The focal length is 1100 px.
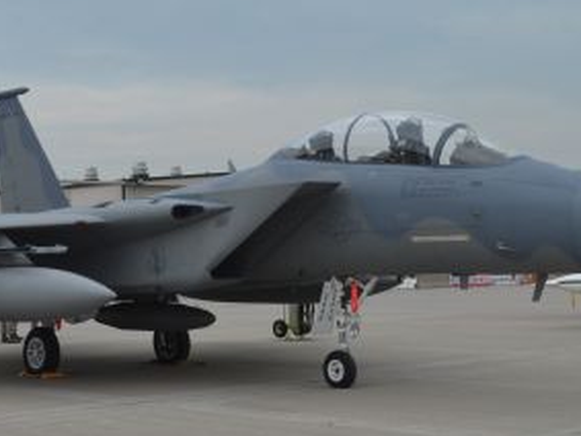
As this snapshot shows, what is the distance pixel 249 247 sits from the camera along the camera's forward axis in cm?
1216

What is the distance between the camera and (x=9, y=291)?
473 inches

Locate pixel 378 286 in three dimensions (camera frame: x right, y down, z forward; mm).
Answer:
(1011, 791, 12764)

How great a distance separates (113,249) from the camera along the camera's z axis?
517 inches

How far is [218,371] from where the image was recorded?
13762mm

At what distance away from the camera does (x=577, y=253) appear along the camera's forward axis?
987 cm

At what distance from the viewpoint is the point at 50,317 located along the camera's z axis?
1184 centimetres

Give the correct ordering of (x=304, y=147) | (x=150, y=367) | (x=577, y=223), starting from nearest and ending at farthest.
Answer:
(x=577, y=223) → (x=304, y=147) → (x=150, y=367)

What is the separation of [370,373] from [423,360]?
1994mm

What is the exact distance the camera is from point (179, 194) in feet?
42.5

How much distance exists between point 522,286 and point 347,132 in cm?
4096

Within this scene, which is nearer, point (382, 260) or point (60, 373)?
point (382, 260)

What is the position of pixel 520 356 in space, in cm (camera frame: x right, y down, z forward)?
(328, 198, 1603)

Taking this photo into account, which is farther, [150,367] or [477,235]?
[150,367]

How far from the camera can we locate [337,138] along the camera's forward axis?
11.7 m

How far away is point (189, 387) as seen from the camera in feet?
39.4

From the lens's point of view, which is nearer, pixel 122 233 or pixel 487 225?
pixel 487 225

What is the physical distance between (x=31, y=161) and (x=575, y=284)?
13.5 metres

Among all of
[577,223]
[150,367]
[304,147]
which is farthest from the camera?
[150,367]

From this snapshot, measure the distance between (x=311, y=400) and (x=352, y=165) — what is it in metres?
2.47

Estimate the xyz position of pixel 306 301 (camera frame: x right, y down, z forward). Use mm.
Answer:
(203, 1049, 13935)

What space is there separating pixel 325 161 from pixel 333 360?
2098mm

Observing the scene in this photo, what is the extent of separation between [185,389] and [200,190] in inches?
90.9
